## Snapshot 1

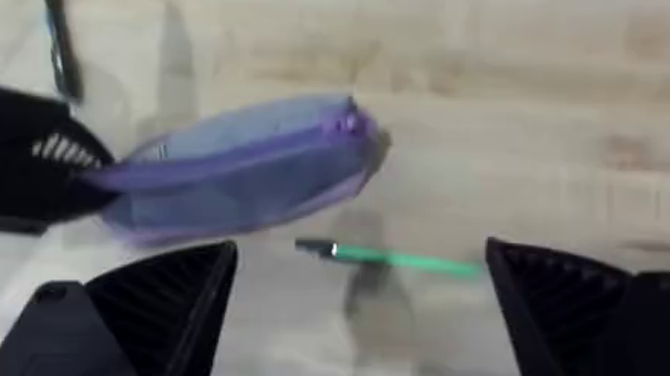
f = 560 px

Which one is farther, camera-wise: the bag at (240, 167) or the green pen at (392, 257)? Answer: the green pen
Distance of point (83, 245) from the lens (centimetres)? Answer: 47.8 cm
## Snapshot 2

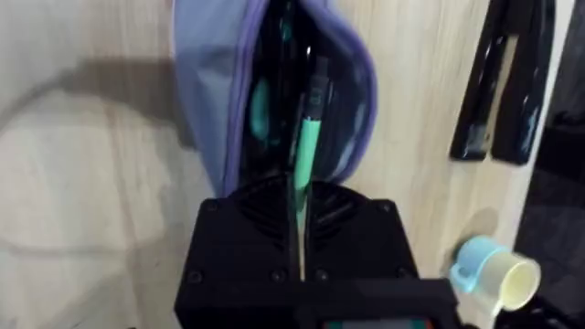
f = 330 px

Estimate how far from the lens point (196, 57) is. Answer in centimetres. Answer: 17.4 cm
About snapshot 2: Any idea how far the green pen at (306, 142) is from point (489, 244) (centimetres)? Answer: 31.2 cm
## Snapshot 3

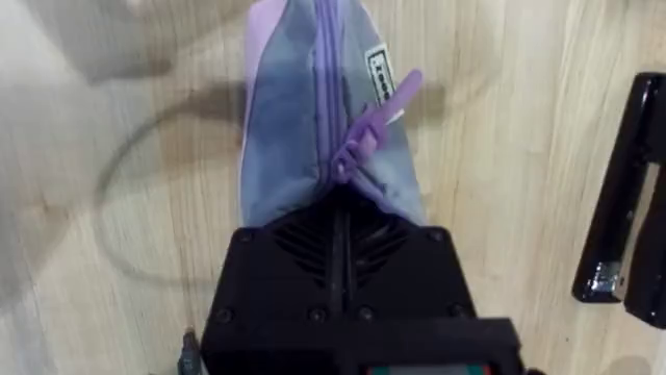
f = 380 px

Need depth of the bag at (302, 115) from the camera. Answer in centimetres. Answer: 18.8 cm
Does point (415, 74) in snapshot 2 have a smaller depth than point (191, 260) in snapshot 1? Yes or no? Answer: no
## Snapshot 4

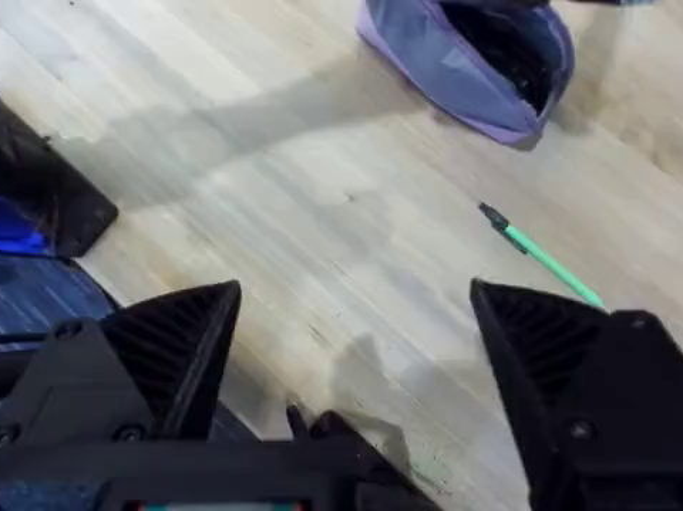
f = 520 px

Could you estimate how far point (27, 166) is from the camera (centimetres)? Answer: 50.7 cm
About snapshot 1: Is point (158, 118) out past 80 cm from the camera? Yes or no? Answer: no
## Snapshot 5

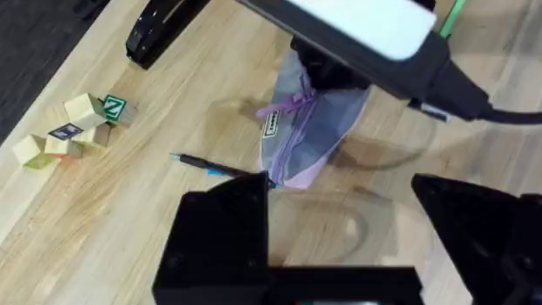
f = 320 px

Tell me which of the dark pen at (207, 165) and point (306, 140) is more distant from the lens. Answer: the dark pen at (207, 165)
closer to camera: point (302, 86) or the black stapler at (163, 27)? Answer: point (302, 86)
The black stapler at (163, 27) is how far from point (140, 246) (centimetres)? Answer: 29.0 cm
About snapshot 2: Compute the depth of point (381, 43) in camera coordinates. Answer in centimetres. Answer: 28.4 cm
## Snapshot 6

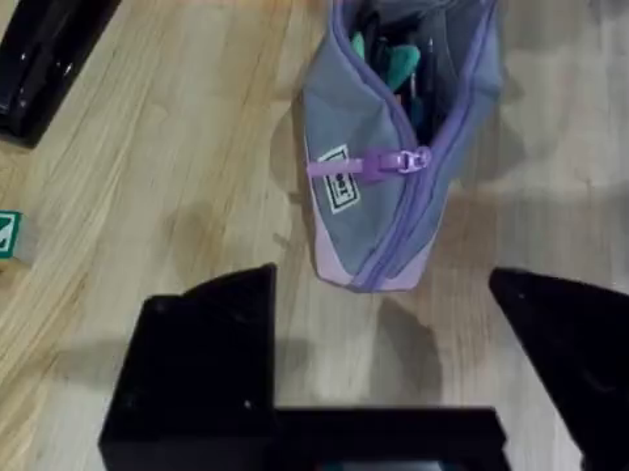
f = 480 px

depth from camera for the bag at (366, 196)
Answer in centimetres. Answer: 28.3 cm
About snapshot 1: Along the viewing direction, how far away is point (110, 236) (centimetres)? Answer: 47.5 cm
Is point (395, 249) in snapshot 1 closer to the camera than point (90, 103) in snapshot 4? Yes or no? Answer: yes
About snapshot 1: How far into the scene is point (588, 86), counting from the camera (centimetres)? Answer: 44.1 cm
